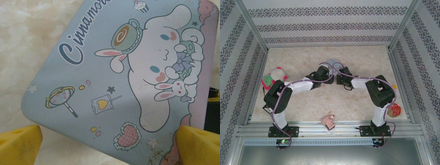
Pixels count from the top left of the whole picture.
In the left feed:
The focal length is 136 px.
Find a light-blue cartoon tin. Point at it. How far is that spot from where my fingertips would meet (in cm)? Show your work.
Where the fingertips would meet: at (108, 132), depth ~ 9.4 cm
Light-blue cartoon tin: at (86, 89), depth ~ 10.3 cm
Forward = object depth - fingertip depth = 10.3 - 9.4 = 0.9 cm
Right of the fingertips ~ -1.7 cm
Down from the fingertips ~ -3.0 cm
Total distance = sqrt(forward**2 + right**2 + down**2) = sqrt(0.9**2 + (-1.7)**2 + (-3.0)**2) = 3.6 cm
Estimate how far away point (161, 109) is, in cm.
9.9
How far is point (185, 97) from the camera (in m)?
0.10
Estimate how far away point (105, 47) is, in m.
0.11
